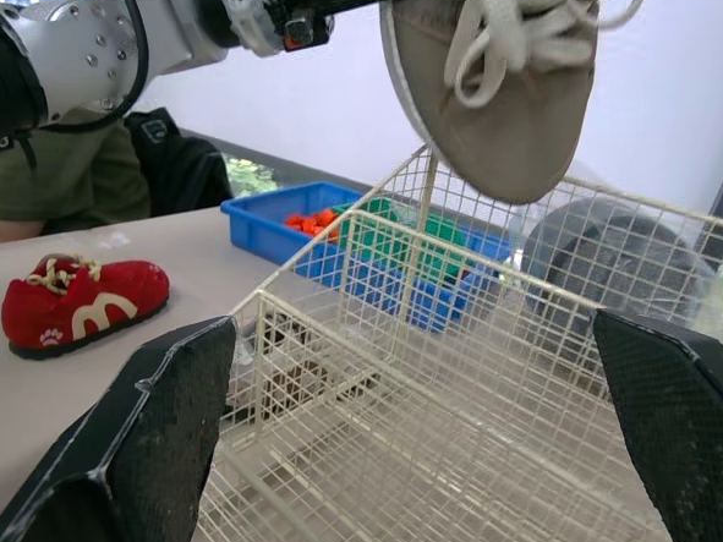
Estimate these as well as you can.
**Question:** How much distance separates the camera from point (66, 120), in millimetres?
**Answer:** The camera is 277 mm from point (66, 120).

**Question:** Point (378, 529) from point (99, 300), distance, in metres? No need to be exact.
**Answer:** 0.31 m or so.

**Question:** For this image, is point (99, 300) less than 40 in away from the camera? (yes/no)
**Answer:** Yes.

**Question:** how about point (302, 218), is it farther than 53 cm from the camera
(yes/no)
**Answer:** Yes.

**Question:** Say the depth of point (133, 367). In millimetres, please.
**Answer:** Approximately 71 mm.

